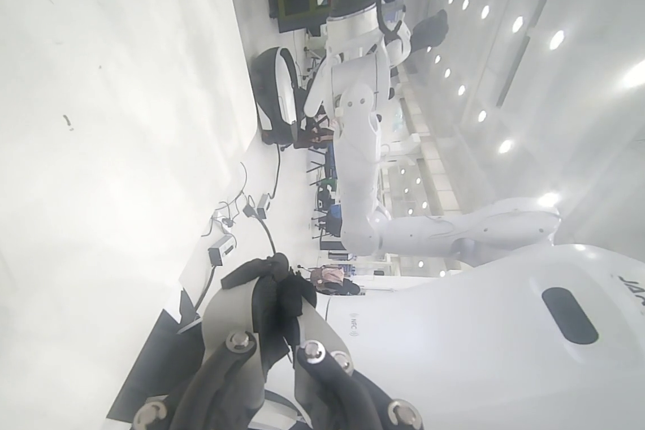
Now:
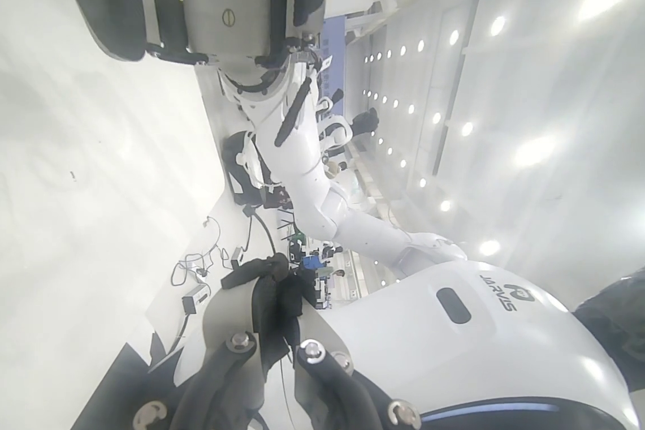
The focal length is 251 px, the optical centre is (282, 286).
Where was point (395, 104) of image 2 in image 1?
[464, 5]
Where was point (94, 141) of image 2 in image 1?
[91, 66]
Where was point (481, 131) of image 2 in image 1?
[573, 44]
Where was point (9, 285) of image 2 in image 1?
[3, 285]
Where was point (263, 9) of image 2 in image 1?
out of view
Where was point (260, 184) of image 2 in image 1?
[291, 118]
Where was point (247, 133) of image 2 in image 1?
[280, 50]
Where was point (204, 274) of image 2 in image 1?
[230, 224]
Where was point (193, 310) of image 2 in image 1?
[219, 262]
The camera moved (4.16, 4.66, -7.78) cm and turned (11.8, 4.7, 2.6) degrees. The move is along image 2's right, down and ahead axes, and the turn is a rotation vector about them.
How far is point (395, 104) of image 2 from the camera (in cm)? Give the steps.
Match in image 1: (464, 5)
Lens distortion: small
Corrected for the turn = (464, 5) rotated by (-11.8, -4.7, -2.6) degrees = (398, 104)
Disparity in x = 398 - 395 = 3 px, too small to triangulate
Depth ≈ 576.5 cm
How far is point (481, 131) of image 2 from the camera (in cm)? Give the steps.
Match in image 1: (573, 44)
Lens distortion: small
Corrected for the turn = (573, 44) rotated by (-11.8, -4.7, -2.6) degrees = (485, 132)
Disparity in x = 485 - 481 = 4 px, too small to triangulate
Depth ≈ 426.3 cm
